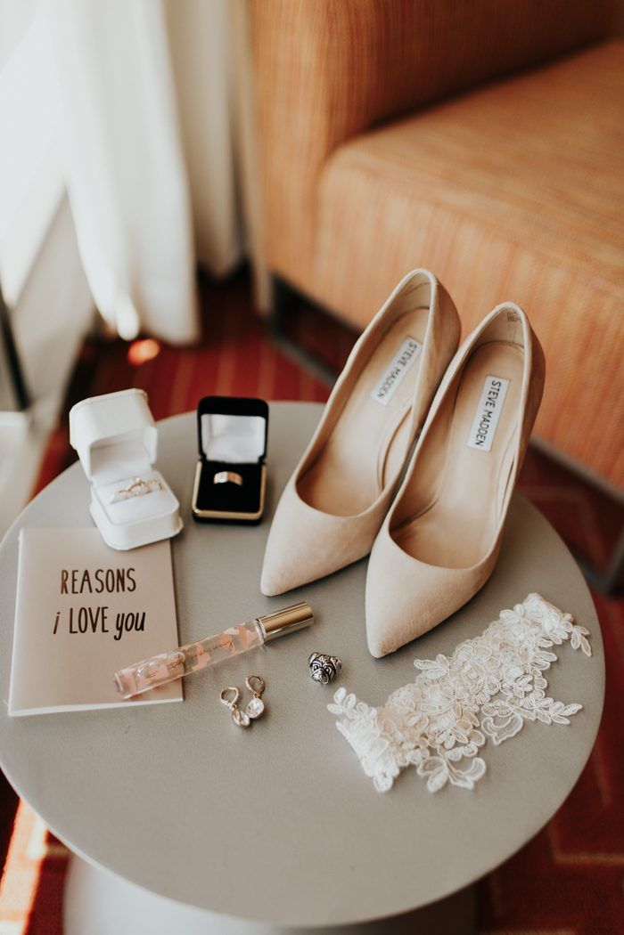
How far does the pointed toe heel shoe near (455,483) sit from the cream card with text near (87,620)?
0.247 meters
Tell me the actual length of the black velvet ring box near (230,460).
0.080 meters
Depth of the perfume rollerball vial from the viewer?
0.603 meters
I'm curious how wide the shoe insole near (472,463) is.
0.059 meters
